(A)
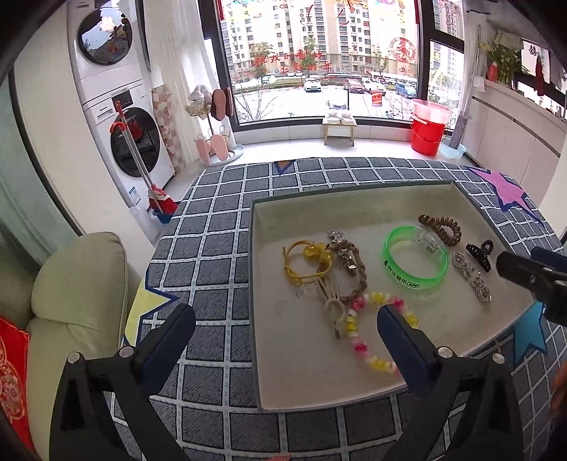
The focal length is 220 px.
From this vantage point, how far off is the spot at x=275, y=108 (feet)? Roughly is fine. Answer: 5ft, roughly.
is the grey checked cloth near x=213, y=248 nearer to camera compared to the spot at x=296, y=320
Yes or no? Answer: no
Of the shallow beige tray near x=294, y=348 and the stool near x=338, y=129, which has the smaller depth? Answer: The shallow beige tray sits closer.
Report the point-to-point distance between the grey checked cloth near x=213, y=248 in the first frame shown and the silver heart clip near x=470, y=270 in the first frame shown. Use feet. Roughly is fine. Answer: ~1ft
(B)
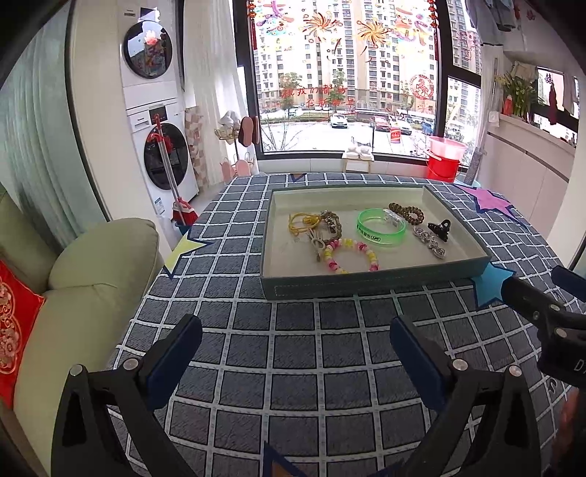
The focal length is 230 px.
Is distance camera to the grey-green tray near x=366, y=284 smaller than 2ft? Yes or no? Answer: yes
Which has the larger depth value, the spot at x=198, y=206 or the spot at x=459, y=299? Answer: That's the spot at x=198, y=206.
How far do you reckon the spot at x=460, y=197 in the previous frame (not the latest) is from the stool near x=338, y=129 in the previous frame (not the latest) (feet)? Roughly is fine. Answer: ~5ft
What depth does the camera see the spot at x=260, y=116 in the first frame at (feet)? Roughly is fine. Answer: That's 6ft.
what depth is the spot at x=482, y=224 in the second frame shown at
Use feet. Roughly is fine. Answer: Its depth is about 1ft.
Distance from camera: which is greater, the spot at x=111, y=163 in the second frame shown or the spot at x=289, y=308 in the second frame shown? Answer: The spot at x=111, y=163 in the second frame shown lies farther out.
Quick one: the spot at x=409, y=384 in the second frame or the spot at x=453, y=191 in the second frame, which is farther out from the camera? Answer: The spot at x=453, y=191 in the second frame is more distant.
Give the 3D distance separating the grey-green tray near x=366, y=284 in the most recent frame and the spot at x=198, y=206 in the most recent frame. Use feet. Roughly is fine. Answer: Straight line: 6ft.
